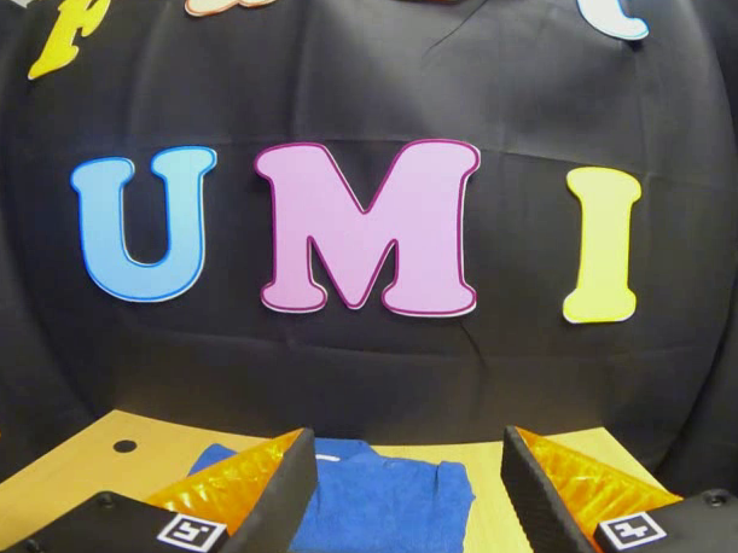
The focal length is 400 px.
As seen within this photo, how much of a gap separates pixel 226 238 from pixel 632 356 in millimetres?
804

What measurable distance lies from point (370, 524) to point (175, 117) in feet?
2.71

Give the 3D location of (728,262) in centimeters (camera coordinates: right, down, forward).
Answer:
(78.4, -3.1, 57.1)

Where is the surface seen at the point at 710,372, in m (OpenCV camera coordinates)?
(0.782, 0.262, 0.604)

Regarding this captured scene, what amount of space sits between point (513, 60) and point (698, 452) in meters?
1.07

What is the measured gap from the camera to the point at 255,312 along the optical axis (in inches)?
25.78

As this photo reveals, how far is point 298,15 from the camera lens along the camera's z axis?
1.823 ft

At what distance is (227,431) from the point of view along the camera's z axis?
73.3cm

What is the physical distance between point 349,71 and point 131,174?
0.45 meters

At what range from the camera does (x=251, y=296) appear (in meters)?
0.65

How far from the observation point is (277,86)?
0.58m

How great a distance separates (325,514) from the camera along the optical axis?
47.3 cm

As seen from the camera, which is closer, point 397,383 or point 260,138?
point 260,138

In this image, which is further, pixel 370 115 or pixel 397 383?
pixel 397 383

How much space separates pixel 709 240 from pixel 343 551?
0.92 metres

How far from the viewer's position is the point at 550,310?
61.2 cm

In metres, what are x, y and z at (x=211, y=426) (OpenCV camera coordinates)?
(-0.347, 0.368, 0.734)

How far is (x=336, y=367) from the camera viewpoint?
66.8 cm

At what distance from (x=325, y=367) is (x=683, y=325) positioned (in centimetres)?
73.1

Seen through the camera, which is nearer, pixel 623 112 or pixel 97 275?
pixel 623 112

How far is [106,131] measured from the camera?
1.937ft
